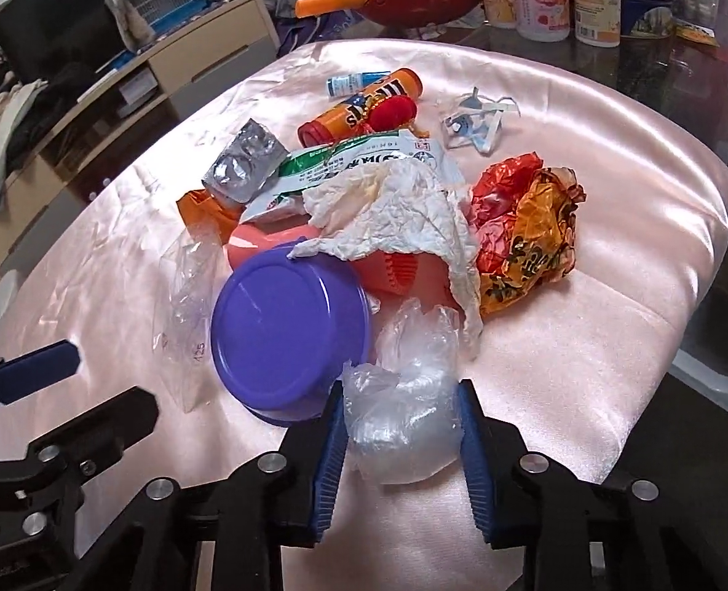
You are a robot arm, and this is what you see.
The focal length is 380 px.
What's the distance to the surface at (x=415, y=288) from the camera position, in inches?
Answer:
5.2 in
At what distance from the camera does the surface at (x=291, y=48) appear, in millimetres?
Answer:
1237 mm
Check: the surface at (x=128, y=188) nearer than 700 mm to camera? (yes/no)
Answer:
yes
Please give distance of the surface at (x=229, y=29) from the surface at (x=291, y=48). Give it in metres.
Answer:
0.269 m
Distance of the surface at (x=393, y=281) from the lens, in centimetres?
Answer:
13.5 cm
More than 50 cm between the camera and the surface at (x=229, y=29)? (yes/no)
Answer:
yes
